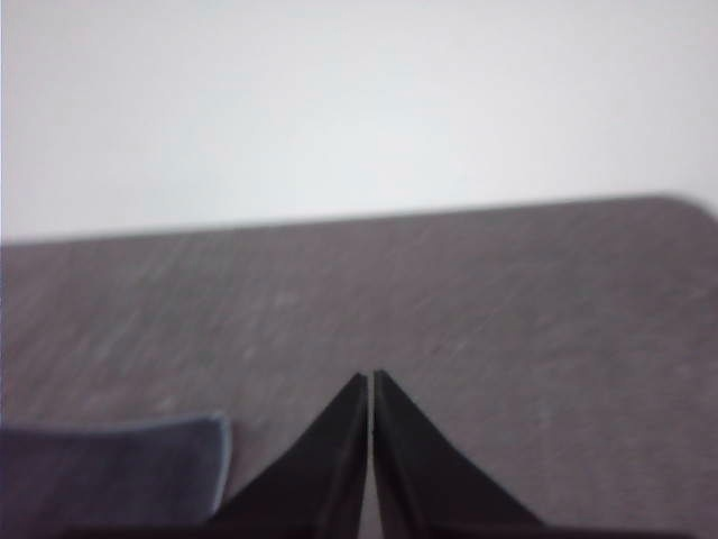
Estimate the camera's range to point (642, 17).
23 in
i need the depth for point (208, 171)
28 in
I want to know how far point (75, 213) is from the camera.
29 in
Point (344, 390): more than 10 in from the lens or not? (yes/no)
no
